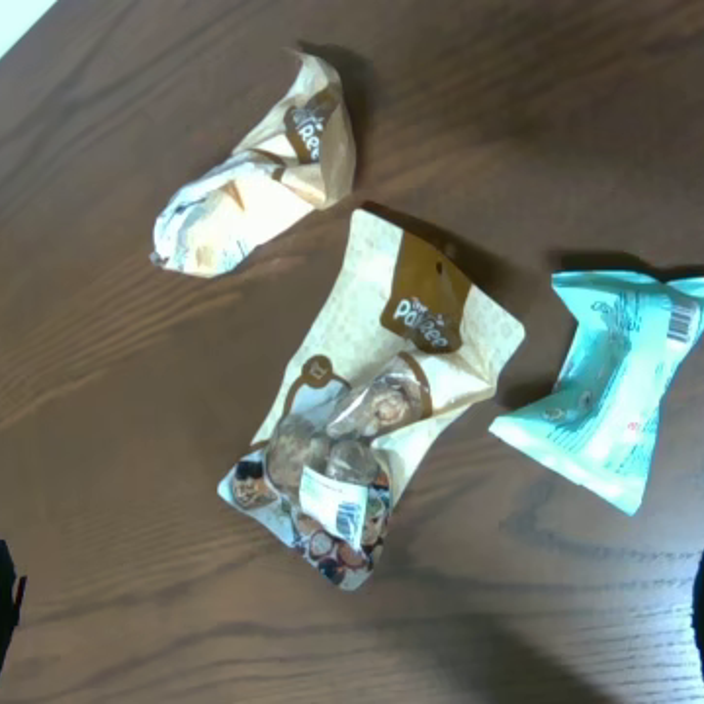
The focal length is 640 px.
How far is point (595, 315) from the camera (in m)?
0.331
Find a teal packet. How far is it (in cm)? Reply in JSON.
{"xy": [587, 431], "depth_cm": 31.8}
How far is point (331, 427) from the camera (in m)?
0.404
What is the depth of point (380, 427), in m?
0.394
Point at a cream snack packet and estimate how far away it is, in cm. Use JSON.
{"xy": [413, 341], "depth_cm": 39.6}
